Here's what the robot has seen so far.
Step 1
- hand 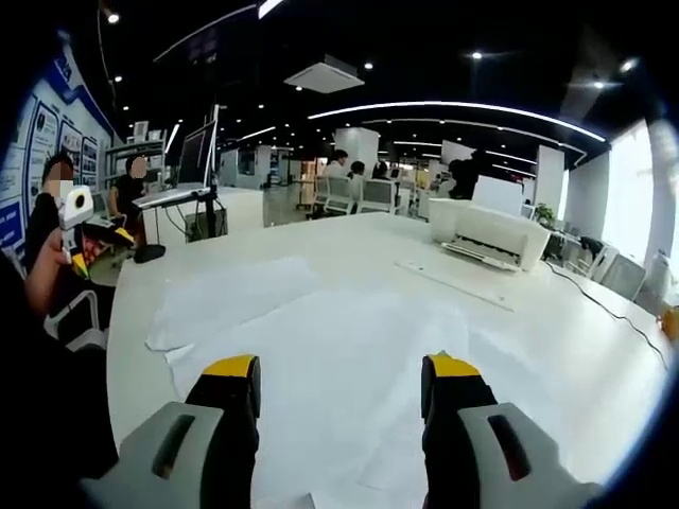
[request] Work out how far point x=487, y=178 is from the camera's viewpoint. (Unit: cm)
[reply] 76.9
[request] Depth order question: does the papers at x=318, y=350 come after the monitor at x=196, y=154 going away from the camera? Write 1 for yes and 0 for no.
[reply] 0
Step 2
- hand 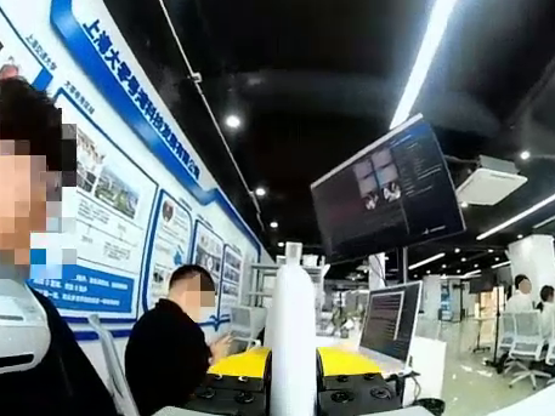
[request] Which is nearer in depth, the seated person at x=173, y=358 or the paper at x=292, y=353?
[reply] paper
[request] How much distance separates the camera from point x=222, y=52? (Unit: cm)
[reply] 186.1
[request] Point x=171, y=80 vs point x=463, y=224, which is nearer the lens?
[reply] point x=463, y=224
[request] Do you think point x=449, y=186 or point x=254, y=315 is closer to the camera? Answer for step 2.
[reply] point x=449, y=186
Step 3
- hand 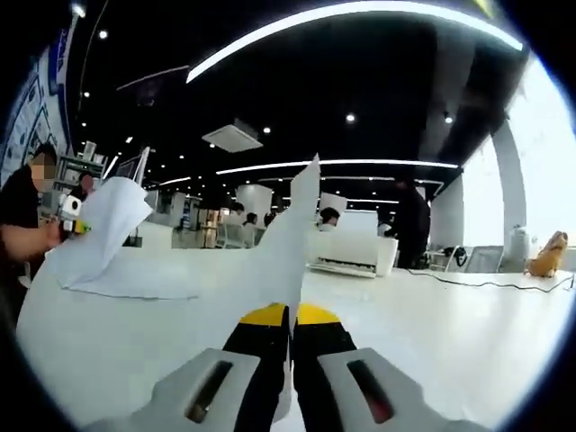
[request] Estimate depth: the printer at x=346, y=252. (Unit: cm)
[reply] 71.2
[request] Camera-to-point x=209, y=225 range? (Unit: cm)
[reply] 505.7
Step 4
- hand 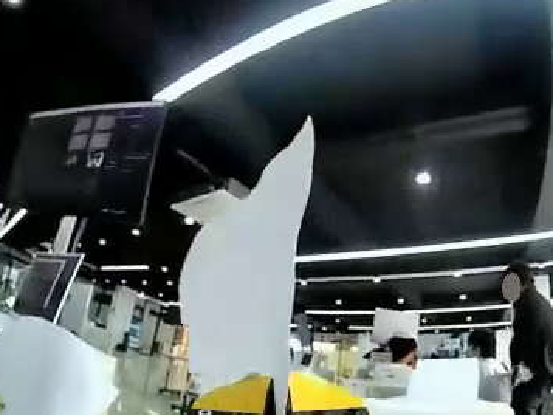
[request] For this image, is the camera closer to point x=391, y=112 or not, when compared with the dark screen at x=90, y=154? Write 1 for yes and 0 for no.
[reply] 0
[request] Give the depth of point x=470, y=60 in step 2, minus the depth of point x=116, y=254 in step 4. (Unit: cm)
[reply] -380.2
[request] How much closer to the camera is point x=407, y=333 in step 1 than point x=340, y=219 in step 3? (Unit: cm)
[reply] 73.7
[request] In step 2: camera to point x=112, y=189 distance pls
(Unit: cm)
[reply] 136.9
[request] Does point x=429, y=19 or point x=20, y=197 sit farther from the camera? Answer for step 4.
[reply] point x=429, y=19
